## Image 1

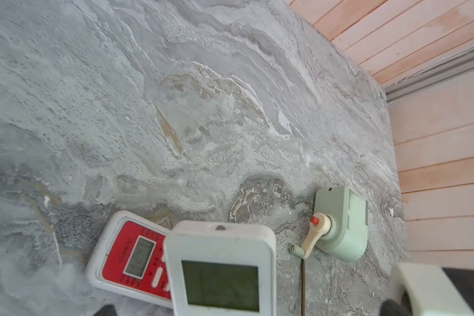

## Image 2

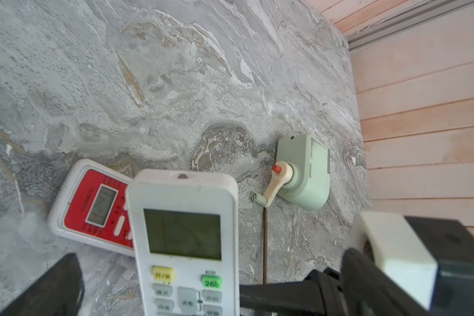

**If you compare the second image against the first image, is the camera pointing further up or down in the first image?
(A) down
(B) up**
B

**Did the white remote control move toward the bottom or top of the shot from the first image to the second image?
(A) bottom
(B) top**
B

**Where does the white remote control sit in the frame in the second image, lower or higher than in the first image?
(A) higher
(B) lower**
A

